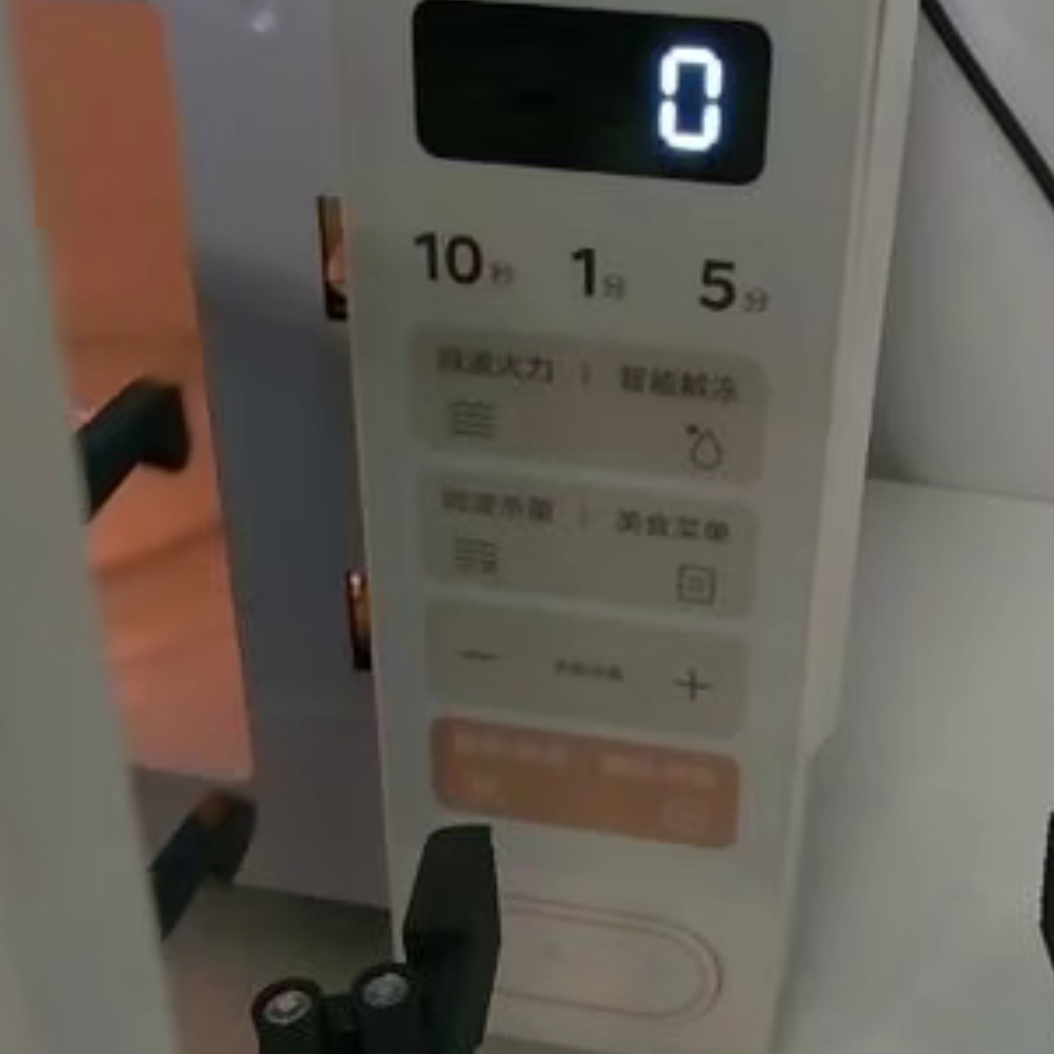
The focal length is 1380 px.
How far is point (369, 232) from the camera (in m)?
0.222
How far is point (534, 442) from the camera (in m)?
0.234
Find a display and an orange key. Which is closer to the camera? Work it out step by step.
Display: pixel (593, 96), depth ≈ 20.6 cm
Orange key: pixel (586, 786), depth ≈ 26.7 cm
Depths: 20.6 < 26.7
Closer to the camera: display
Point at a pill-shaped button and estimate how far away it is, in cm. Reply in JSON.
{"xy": [586, 964], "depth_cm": 29.0}
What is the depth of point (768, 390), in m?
0.223
